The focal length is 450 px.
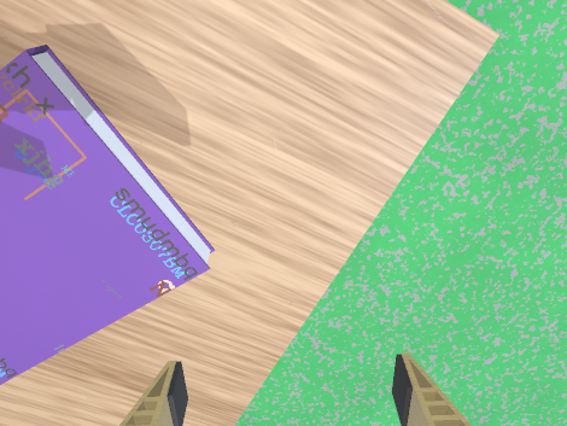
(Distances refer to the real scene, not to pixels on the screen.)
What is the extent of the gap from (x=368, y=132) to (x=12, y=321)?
0.757ft

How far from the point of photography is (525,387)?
0.314 metres

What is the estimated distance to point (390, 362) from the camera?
0.303 meters

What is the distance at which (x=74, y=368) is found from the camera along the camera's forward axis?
1.002 ft

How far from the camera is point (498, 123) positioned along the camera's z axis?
230 millimetres

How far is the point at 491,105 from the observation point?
0.226 meters

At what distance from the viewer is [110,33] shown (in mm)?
211

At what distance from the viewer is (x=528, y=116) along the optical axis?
0.747 feet

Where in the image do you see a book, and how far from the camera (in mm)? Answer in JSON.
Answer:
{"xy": [29, 228], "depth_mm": 234}

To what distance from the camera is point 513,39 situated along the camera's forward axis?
0.695 ft

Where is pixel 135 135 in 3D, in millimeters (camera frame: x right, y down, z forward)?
(-76, -40, 232)

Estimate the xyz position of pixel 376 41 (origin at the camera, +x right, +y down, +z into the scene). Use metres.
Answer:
(0.044, -0.080, 0.212)

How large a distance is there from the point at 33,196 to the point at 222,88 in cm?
10.9
